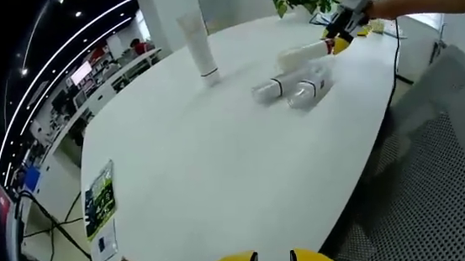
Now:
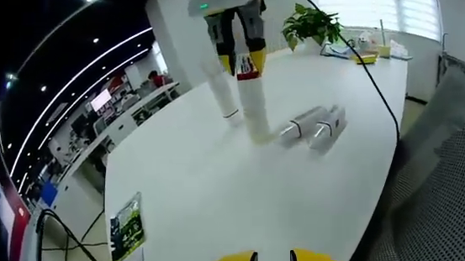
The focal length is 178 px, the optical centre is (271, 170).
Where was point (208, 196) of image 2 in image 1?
[179, 157]
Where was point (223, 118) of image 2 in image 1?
[200, 77]
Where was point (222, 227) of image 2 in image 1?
[192, 189]
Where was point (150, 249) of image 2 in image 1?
[121, 220]
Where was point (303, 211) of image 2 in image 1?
[281, 172]
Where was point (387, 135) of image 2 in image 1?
[375, 102]
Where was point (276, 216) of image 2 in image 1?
[250, 176]
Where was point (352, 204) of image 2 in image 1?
[335, 167]
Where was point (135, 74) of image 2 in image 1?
[117, 43]
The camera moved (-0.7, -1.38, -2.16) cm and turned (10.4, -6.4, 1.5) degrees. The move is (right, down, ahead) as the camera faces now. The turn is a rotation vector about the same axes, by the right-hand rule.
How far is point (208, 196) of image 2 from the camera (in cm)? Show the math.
Same point in image 1: (179, 157)
Lens distortion: too large to triangulate
Depth by eye ~ 27.5 cm
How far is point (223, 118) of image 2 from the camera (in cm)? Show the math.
Same point in image 1: (200, 77)
Lens distortion: too large to triangulate
Depth by eye ~ 48.0 cm
